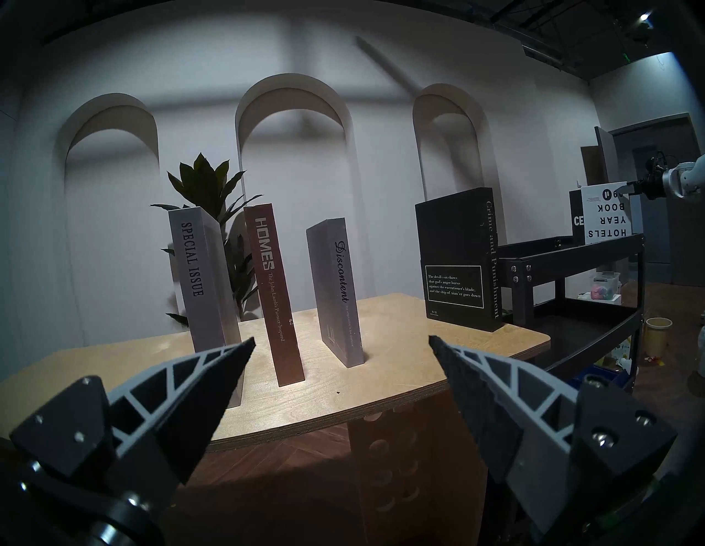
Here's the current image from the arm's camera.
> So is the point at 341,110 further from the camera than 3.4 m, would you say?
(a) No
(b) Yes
(a)
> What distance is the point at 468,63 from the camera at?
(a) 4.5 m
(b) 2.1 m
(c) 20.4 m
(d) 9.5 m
(b)
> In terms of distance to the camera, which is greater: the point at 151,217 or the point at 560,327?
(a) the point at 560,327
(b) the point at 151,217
(b)
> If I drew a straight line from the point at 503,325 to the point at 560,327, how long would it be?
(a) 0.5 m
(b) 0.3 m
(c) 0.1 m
(a)
